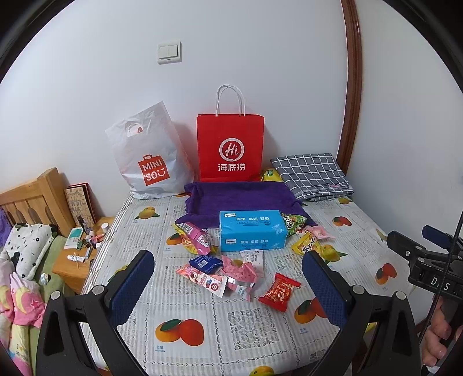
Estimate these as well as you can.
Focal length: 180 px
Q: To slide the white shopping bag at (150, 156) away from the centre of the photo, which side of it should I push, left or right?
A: right
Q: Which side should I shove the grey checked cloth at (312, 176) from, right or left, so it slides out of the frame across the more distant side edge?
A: right
